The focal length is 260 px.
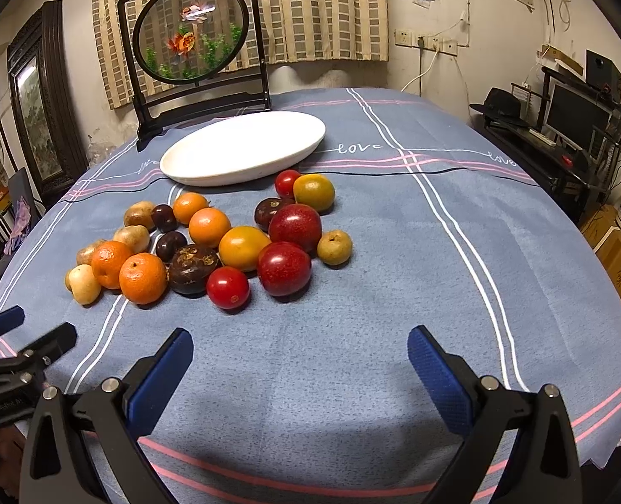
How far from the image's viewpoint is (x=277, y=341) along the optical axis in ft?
0.513

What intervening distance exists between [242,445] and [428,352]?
0.340ft

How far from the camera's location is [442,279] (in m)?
0.182

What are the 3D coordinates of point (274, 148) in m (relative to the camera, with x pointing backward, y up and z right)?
(-0.372, 0.159, -0.053)

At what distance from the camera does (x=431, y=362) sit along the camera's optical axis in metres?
0.084

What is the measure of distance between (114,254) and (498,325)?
1.033ft

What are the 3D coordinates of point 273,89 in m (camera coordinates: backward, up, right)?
(-1.071, 0.790, -0.174)

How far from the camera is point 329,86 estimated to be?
1062mm

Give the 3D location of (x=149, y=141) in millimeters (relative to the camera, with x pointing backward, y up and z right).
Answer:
(-546, 299, -425)

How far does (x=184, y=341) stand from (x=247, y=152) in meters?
0.337

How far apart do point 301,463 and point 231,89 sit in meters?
1.360

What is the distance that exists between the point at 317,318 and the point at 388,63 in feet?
4.202

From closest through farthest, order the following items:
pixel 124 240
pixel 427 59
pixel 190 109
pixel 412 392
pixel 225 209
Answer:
pixel 412 392, pixel 124 240, pixel 225 209, pixel 190 109, pixel 427 59

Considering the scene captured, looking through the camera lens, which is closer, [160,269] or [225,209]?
[160,269]

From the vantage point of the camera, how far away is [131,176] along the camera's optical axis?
1.252 feet

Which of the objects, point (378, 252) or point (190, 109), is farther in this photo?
point (190, 109)

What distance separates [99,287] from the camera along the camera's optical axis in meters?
0.186

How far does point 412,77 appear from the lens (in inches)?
38.66

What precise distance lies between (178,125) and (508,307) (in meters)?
0.790

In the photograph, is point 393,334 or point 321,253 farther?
point 321,253

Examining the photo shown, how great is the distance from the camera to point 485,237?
20.9 centimetres

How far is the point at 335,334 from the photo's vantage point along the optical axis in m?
0.159

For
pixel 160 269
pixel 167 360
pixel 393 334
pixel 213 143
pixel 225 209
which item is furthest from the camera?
pixel 213 143
